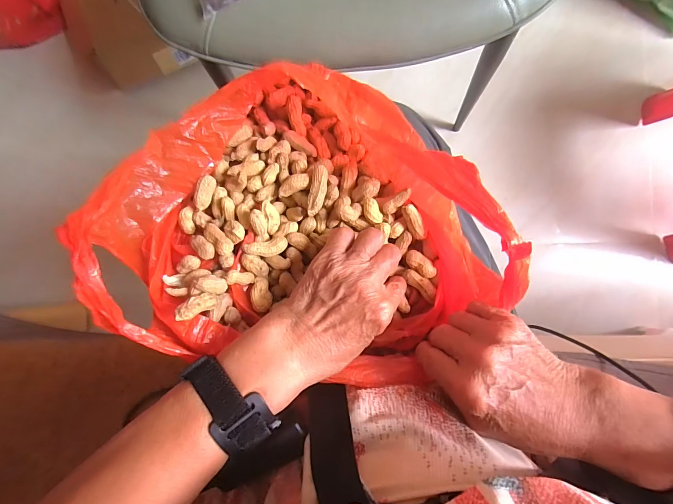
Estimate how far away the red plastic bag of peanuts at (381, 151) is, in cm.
26.3
